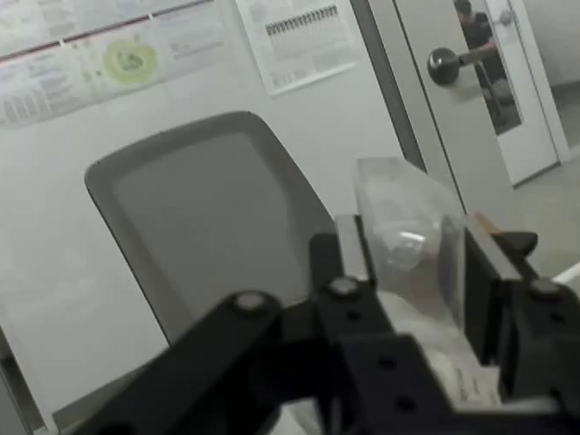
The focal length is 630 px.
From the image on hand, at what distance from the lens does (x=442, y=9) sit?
1521 mm

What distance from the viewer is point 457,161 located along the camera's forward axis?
1.608m

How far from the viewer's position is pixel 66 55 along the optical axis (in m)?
1.900

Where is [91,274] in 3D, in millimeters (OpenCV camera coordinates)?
(-631, 181, 2025)

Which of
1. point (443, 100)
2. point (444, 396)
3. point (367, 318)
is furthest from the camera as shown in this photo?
point (443, 100)

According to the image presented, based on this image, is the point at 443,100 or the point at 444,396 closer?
the point at 444,396

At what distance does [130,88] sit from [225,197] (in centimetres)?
98.2

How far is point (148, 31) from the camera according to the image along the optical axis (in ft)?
6.480

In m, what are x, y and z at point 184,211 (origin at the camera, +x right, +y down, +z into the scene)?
(-0.184, -0.011, 1.103)

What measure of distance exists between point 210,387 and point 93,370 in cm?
213.3

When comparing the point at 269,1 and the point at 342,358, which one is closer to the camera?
the point at 342,358

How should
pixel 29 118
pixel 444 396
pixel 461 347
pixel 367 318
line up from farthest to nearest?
pixel 29 118
pixel 461 347
pixel 367 318
pixel 444 396

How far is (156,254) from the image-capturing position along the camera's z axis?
105.2cm

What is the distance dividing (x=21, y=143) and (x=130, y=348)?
2.459ft

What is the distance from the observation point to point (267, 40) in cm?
201.5

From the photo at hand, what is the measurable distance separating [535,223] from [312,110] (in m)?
0.831

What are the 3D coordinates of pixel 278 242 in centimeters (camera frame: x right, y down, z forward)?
(-2.2, 4.6, 117.0)

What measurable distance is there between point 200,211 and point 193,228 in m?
0.035

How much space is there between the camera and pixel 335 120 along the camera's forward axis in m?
2.068

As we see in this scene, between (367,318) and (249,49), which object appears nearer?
(367,318)

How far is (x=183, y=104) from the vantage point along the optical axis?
204.1cm

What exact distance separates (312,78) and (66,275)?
1.002 metres

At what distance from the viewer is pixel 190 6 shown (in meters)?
2.012
